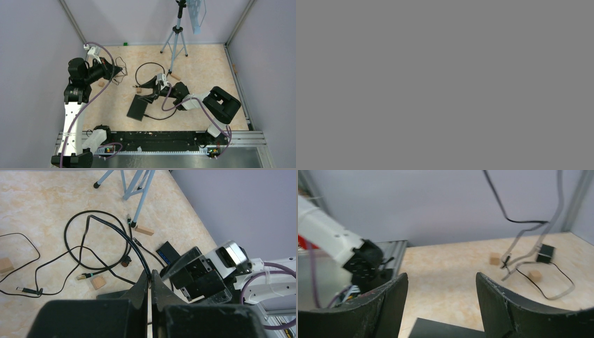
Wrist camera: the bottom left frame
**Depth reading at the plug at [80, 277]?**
43.6cm

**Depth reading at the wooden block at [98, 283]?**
43.3cm

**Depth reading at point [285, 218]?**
65.8cm

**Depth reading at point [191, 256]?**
29.6cm

